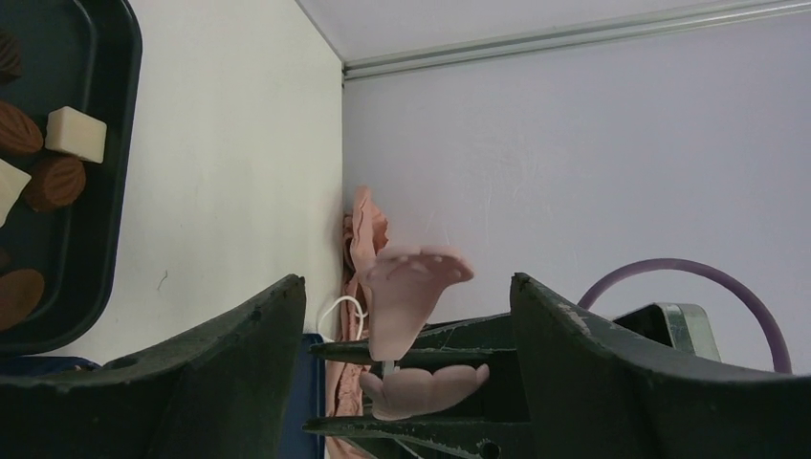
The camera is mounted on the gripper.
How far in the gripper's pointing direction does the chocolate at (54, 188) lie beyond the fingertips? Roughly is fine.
about 4 in
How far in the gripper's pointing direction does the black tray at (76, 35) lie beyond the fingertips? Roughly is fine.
about 8 in
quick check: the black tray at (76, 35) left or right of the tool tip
left
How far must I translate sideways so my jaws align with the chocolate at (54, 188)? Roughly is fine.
8 in left
